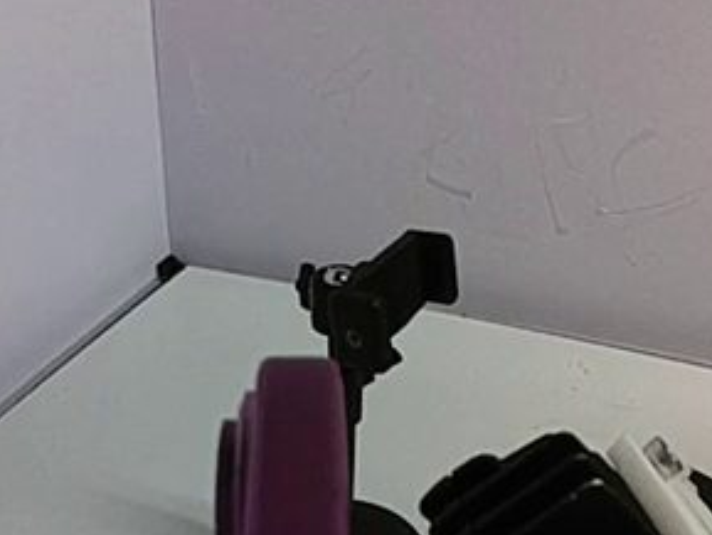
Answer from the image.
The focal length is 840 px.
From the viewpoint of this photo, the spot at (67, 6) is 68 cm away.
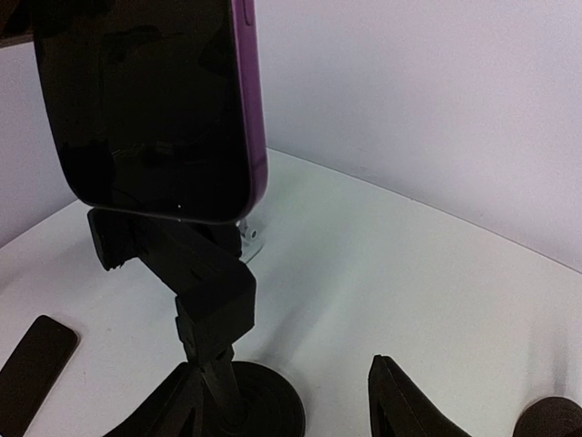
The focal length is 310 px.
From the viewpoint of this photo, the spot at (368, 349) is 29 cm away.
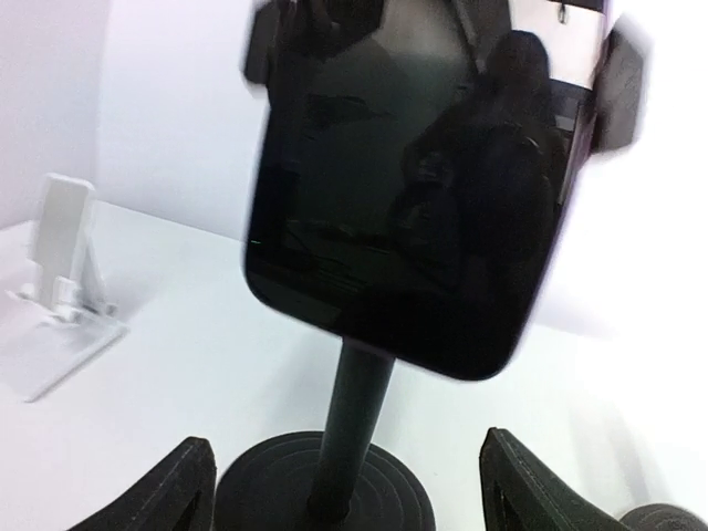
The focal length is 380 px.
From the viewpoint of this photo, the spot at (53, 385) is 20 cm away.
